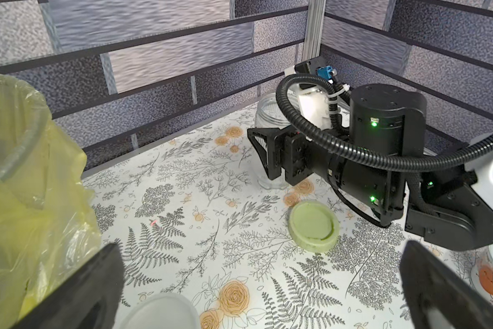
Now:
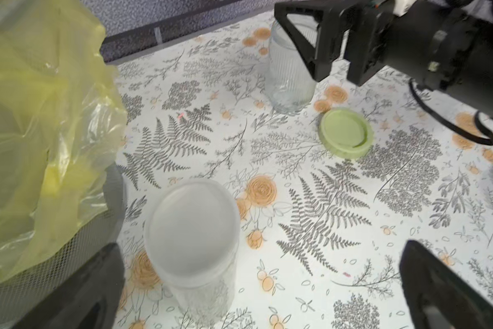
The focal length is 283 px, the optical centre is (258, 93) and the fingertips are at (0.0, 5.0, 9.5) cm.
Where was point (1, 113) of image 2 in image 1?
out of view
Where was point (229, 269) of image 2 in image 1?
out of view
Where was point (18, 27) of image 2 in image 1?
[17, 174]
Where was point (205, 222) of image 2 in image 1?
out of view
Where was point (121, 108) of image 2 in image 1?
[96, 229]
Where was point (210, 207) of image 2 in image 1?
[174, 323]
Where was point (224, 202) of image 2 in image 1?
[188, 321]
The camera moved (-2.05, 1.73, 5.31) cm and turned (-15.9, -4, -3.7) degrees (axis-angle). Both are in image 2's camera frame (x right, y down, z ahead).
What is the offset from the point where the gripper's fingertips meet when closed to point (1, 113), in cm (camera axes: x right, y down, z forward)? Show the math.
In image 1: out of view, so can't triangulate
Estimated depth ≈ 13.0 cm
Right of the camera = (x - centre x) · depth / focal length = (1 - 258) · 13.0 / 283 = -11.8 cm
Down from the camera = (y - centre y) · depth / focal length = (113 - 93) · 13.0 / 283 = 0.9 cm
From the fingertips = (right, down, depth) - fingertips = (-11.8, 0.9, 13.0) - (0.0, 5.0, 9.5) = (-11.8, -4.1, 3.5) cm
Would the fingertips close on that exact spot? no
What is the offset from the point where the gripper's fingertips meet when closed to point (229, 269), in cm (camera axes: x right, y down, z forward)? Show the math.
In image 1: out of view, so can't triangulate
Estimated depth ≈ 16.1 cm
Right of the camera ≈ -1.7 cm
Down from the camera ≈ 9.4 cm
From the fingertips = (right, down, depth) - fingertips = (-1.7, 9.4, 16.1) - (0.0, 5.0, 9.5) = (-1.7, 4.4, 6.6) cm
Would the fingertips close on that exact spot? no
